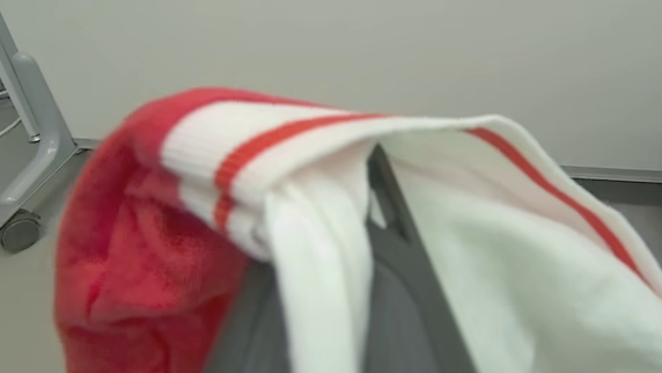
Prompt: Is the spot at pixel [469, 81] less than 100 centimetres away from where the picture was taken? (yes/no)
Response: yes

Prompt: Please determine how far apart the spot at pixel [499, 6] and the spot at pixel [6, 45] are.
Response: 74.9 centimetres

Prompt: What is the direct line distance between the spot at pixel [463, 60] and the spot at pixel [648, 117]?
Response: 24.3 centimetres

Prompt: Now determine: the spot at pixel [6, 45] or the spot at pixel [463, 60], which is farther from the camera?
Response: the spot at pixel [6, 45]

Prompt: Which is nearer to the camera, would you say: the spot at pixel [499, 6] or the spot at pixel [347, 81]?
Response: the spot at pixel [499, 6]

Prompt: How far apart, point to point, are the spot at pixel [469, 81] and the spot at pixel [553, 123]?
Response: 12.6 centimetres

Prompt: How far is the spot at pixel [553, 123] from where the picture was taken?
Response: 72.9 centimetres

